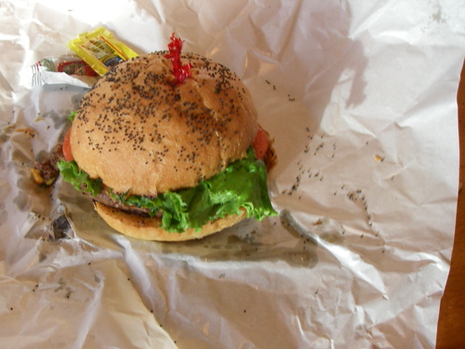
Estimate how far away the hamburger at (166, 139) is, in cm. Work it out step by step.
Edges: (59, 161), (273, 161)
True span ≈ 12.6 cm
Span in pixels = 273 - 59 = 214 px
Focal length ≈ 700 px
Distance = focal length · true span / span in pixels = 700 · 12.6 / 214 = 41.2 cm
